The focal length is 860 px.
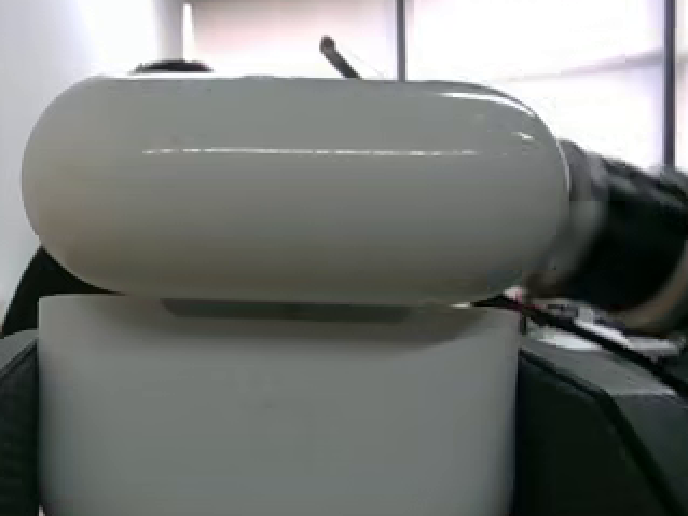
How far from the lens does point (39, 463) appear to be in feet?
0.277

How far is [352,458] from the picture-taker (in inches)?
3.27

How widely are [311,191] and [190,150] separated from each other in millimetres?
11

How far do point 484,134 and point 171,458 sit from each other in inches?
1.67

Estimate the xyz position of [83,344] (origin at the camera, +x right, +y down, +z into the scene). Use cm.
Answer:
(-2.6, 0.9, 8.3)

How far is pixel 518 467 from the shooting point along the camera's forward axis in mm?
92

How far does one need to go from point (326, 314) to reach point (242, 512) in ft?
0.070

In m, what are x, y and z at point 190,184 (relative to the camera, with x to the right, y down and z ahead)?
(-0.014, -0.006, 0.074)

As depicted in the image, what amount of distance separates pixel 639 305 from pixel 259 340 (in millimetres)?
302

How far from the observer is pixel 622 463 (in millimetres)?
72

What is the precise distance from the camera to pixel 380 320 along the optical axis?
3.40 inches

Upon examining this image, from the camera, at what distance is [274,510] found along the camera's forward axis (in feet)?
0.271

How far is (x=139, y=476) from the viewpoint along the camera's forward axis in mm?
82

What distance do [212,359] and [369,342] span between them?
0.016 metres

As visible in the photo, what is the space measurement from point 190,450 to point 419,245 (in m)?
0.030

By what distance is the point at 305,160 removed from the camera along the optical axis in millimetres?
75

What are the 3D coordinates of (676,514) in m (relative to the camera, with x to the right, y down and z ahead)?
(0.024, 0.019, 0.065)

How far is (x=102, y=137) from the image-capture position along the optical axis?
75 mm
